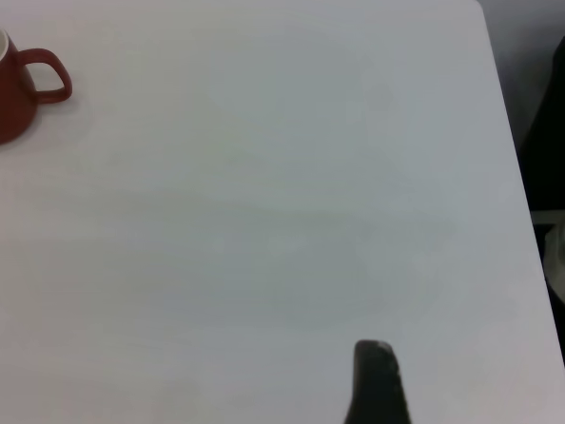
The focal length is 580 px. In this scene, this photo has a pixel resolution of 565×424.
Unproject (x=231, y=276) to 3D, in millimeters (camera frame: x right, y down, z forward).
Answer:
(-44, 55, 497)

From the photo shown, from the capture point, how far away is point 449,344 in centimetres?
48.1

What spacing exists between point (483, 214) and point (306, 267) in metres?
0.181

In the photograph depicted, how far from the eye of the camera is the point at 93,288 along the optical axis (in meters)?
0.480

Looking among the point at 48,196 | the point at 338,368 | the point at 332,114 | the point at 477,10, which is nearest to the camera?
the point at 338,368

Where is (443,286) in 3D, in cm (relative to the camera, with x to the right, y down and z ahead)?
(14.1, 6.6, 50.9)

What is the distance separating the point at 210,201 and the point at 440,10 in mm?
378

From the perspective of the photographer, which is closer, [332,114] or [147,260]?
[147,260]

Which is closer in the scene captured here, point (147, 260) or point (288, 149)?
point (147, 260)

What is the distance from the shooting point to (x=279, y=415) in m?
0.440

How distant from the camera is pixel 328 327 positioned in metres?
0.480

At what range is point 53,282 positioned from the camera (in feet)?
1.576

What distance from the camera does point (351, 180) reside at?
0.559 m

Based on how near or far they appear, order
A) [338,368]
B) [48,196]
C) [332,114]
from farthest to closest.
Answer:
[332,114]
[48,196]
[338,368]

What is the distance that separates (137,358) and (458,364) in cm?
25.8

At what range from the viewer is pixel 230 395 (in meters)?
0.445

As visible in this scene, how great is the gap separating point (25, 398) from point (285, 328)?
204mm

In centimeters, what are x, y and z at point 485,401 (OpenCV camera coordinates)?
(16.0, 15.0, 45.9)

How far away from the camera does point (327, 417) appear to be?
0.442m

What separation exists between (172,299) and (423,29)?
42.9 cm

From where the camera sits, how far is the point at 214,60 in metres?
0.626
